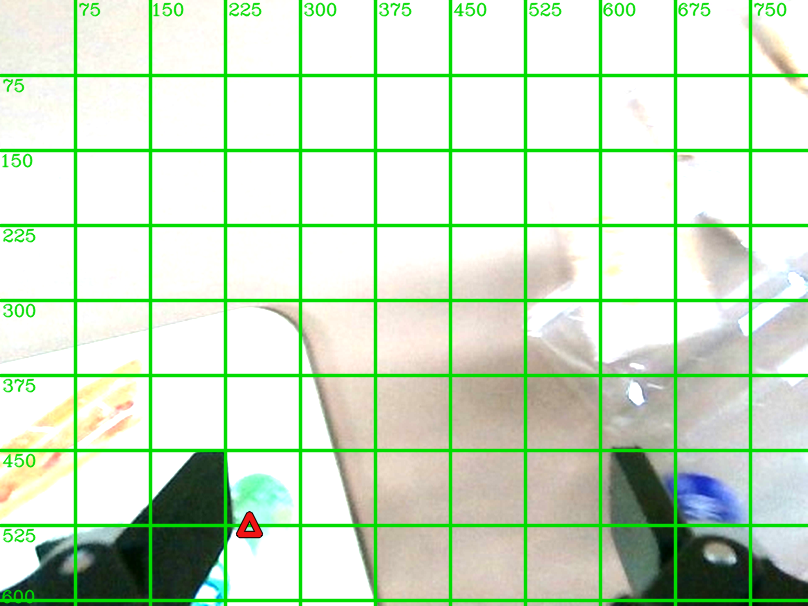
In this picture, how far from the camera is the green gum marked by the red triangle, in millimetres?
about 396 millimeters
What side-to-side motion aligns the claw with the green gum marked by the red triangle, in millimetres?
125 millimeters left
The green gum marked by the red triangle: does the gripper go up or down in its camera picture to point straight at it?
down
